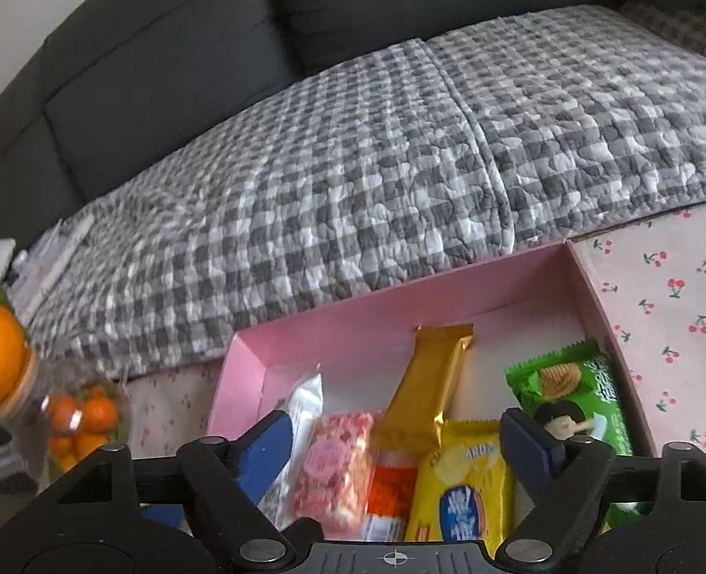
Seen from the camera, the spot at pixel column 225, row 160 lies at a depth of 56.7 centimeters.
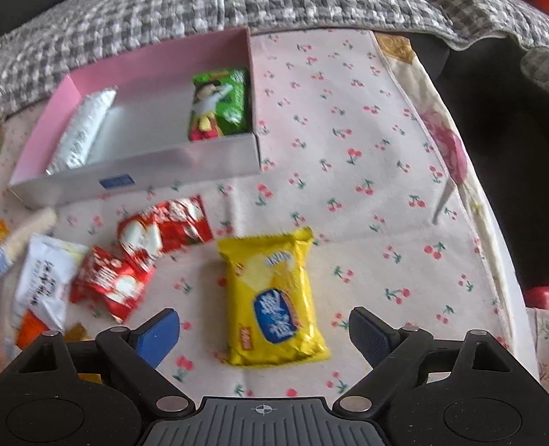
Seen from the camera, the spot at pixel column 468, row 244 lies at a depth of 20.8 centimeters.
